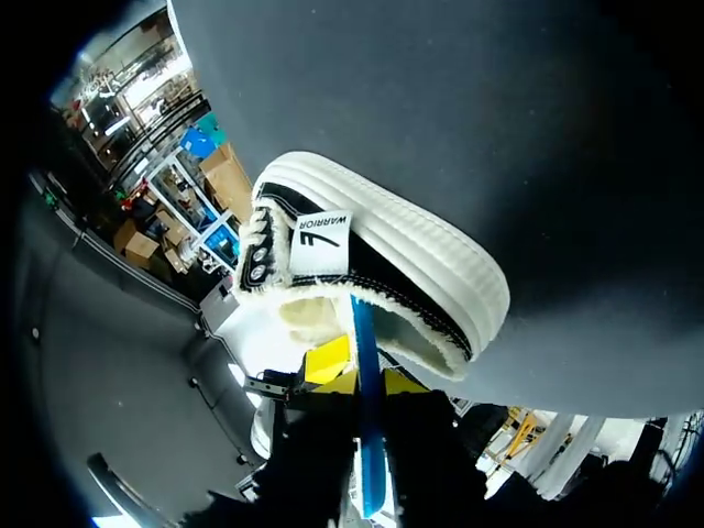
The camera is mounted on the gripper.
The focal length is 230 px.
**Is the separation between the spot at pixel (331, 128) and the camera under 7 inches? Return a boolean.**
True

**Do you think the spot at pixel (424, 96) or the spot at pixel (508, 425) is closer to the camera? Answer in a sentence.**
The spot at pixel (424, 96) is closer to the camera.

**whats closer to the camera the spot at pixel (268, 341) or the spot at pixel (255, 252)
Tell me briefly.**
The spot at pixel (255, 252), by the look of it.

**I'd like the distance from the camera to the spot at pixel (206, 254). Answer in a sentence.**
Its depth is about 103.2 inches.

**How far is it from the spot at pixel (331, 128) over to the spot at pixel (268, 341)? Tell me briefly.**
Just about 147.1 inches.

